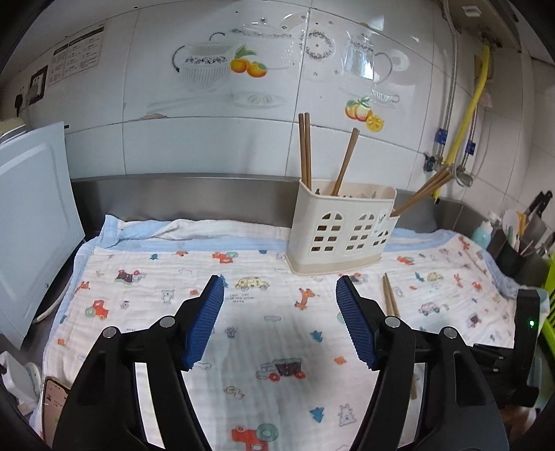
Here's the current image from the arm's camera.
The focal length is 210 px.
For point [359, 364] versus point [129, 73], the deeper object is point [129, 73].
The distance from the camera to point [218, 395] is 16.1 centimetres.
The depth of point [379, 56] is 30.5 centimetres.
Seen from the camera, point [361, 326] lies at a depth of 7.5 centimetres.
The estimated depth of point [148, 194] from the camera is 35.1 centimetres.
The segment joining point [246, 161] and point [218, 395] has a length of 37.3 centimetres.
In this image, the depth of point [246, 161] is roughly 38.9 centimetres.
